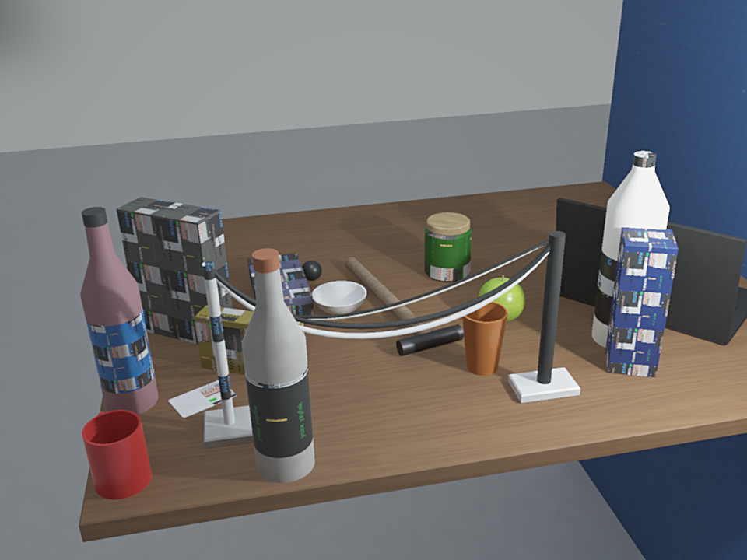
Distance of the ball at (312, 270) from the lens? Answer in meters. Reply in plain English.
1.44m.
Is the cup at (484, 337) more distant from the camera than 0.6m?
yes
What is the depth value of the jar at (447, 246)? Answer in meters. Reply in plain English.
1.41m or so.
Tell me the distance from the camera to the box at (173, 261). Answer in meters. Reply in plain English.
Its depth is about 1.21m.
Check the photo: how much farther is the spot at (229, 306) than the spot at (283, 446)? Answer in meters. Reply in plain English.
Close to 0.33m.
